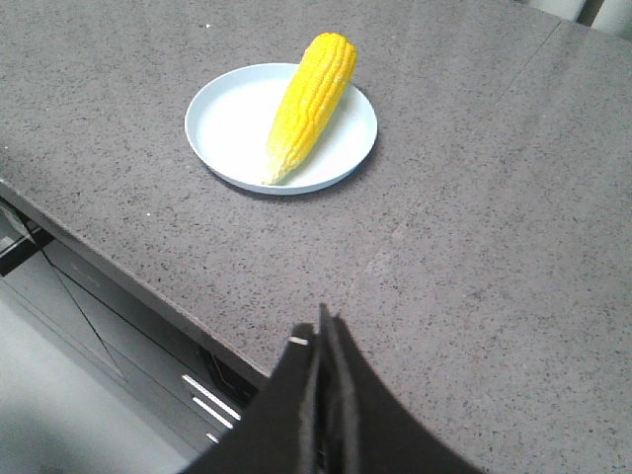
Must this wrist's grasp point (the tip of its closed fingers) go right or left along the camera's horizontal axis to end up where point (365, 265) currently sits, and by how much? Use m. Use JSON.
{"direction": "right", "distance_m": 0.040}

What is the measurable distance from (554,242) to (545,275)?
0.039 meters

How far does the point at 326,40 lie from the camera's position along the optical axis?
1.563 feet

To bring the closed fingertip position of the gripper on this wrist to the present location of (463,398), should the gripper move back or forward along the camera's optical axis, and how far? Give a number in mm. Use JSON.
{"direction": "forward", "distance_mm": 213}

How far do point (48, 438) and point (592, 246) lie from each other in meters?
1.157

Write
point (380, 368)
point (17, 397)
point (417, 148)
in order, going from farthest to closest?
1. point (17, 397)
2. point (417, 148)
3. point (380, 368)

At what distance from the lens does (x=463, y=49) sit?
60.3 centimetres

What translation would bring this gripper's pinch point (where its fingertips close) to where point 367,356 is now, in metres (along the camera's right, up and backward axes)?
(0.036, -0.061, -0.227)

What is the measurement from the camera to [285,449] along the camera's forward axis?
6.6cm

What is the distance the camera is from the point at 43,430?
1100 millimetres

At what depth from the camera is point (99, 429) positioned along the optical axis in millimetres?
1108

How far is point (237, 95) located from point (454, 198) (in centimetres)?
24.6

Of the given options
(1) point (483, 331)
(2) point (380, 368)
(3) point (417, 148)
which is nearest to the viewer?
(2) point (380, 368)

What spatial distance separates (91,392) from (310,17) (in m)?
0.995

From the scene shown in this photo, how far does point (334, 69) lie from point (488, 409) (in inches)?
12.48

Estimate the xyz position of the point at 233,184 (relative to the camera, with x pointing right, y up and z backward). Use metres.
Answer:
(-0.071, 0.037, -0.434)

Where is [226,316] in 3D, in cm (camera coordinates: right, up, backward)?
(-6.3, -6.7, -35.7)

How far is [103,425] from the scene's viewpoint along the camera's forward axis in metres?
1.113

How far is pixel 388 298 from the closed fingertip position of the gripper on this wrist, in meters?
0.265

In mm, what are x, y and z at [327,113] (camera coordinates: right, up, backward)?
(13, 105, -454)

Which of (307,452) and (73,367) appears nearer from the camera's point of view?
(307,452)

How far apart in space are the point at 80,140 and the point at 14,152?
57 millimetres

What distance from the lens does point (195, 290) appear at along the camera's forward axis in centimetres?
36.9

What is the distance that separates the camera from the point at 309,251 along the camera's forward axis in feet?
1.308

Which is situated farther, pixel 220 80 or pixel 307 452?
pixel 220 80

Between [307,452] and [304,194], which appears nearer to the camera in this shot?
[307,452]

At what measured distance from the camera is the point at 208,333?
0.350 metres
